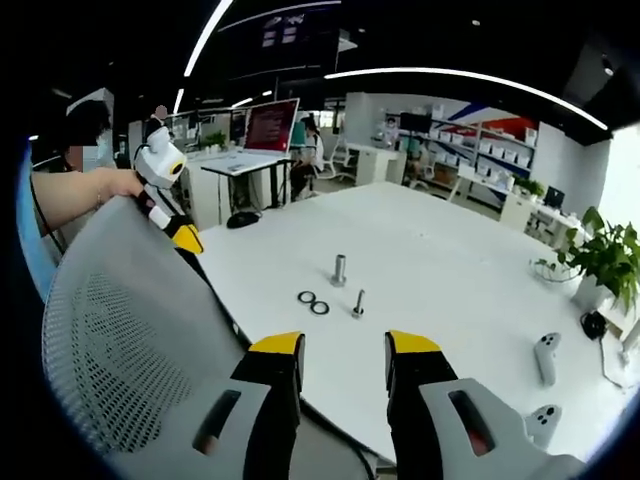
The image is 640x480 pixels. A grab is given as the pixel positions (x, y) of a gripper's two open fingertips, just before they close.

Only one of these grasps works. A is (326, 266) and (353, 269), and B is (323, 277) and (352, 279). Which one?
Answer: A

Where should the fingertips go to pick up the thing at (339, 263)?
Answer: [[327, 273], [351, 266]]

